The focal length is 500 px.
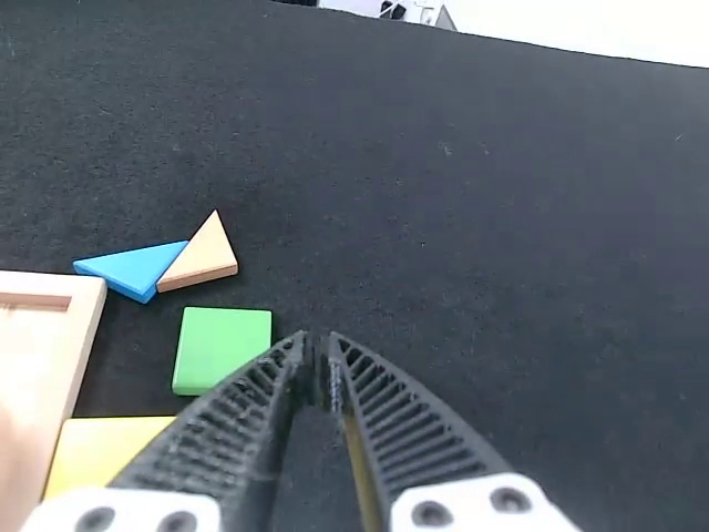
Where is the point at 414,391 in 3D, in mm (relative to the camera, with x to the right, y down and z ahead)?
(14, 28, 105)

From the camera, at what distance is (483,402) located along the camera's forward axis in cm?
20.2

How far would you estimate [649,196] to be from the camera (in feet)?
0.955

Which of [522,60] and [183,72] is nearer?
[183,72]

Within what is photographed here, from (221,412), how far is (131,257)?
13.0 cm

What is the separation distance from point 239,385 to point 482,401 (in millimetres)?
126

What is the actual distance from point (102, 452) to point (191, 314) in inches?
2.15

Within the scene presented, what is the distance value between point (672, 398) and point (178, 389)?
0.205m

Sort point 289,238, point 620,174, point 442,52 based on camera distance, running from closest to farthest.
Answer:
point 289,238
point 620,174
point 442,52

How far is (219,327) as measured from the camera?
0.632 ft

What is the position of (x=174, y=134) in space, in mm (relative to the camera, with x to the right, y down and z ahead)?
(-89, -63, 259)

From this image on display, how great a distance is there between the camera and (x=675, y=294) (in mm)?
252

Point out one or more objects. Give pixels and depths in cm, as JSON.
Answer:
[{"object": "tan triangle", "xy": [202, 259], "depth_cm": 21.0}, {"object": "large yellow triangle", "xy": [94, 449], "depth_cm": 16.6}, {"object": "green square", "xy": [222, 348], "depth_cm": 18.7}]

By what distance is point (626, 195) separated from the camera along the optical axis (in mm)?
288

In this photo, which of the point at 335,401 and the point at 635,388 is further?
the point at 635,388

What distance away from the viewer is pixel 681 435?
20.8 centimetres

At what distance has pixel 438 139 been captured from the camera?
0.289 m

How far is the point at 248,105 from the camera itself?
0.919 feet
